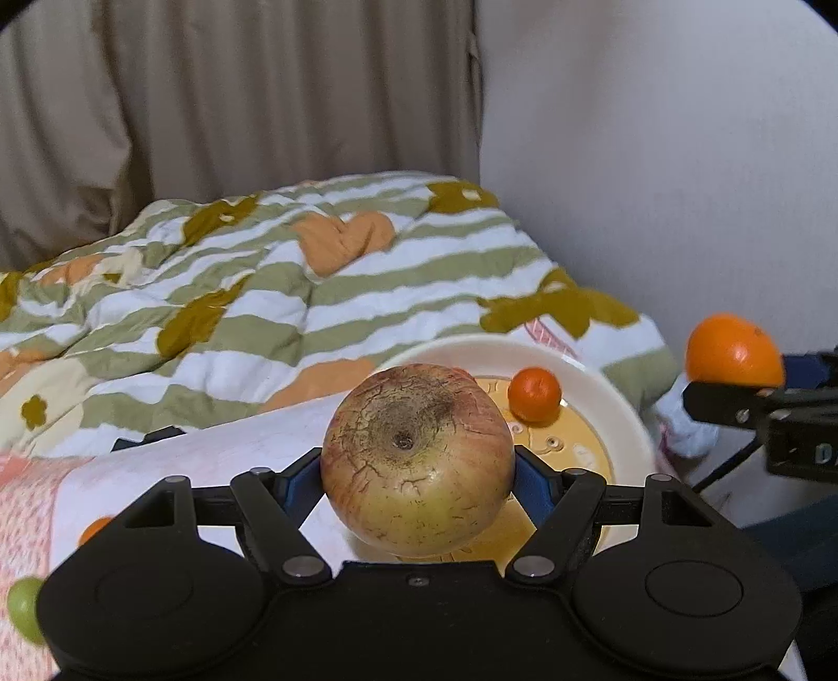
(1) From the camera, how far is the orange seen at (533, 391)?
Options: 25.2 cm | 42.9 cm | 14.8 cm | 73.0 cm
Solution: 25.2 cm
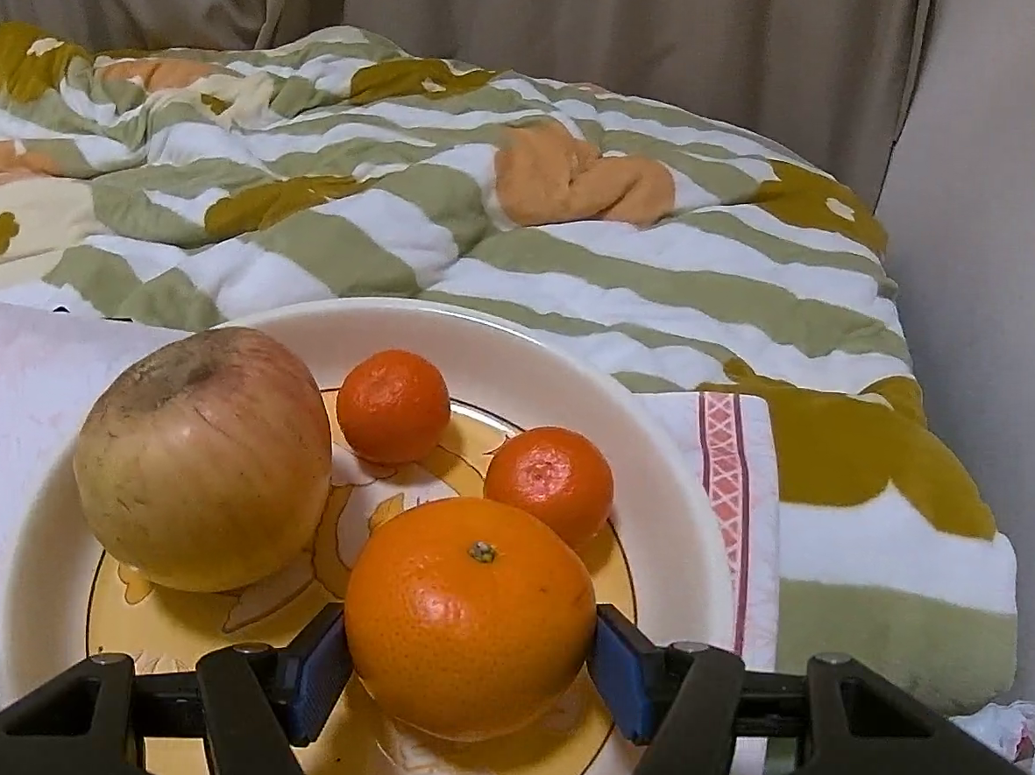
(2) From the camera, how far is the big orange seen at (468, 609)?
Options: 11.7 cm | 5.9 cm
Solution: 11.7 cm
